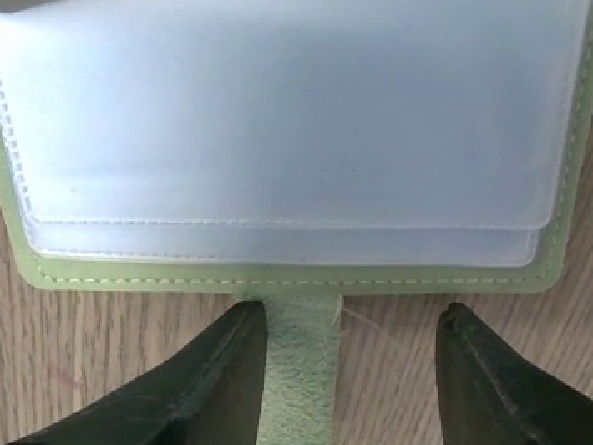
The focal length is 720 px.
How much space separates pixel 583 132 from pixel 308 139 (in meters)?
0.047

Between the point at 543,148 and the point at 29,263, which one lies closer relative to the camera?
the point at 543,148

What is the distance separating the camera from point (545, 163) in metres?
0.120

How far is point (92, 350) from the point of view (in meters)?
0.160

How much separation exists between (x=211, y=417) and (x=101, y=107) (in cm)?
5.5

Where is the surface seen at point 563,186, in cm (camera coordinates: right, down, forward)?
(4.7, -0.6, 12.3)

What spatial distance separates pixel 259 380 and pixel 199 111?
0.169 ft

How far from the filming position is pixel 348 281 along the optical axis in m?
0.137

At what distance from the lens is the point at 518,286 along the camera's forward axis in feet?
0.447

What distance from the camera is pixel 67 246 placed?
0.446 feet

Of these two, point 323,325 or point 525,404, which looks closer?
point 525,404

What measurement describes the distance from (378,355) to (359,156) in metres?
0.055

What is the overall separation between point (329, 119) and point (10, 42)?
51mm

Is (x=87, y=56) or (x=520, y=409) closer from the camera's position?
(x=520, y=409)

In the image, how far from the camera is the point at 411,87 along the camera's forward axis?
0.375 feet

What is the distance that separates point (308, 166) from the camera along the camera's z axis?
0.123m

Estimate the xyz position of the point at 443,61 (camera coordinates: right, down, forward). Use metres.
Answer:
(0.023, -0.025, 0.112)

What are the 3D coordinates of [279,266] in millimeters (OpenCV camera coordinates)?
(-3, 8, 135)

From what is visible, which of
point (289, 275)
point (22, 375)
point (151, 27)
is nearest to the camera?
point (151, 27)

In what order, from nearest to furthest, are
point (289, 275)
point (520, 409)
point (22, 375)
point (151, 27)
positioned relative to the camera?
point (520, 409)
point (151, 27)
point (289, 275)
point (22, 375)

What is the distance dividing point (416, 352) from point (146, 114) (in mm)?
78

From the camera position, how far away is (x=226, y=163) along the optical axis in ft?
0.407

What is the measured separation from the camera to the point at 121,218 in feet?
0.432
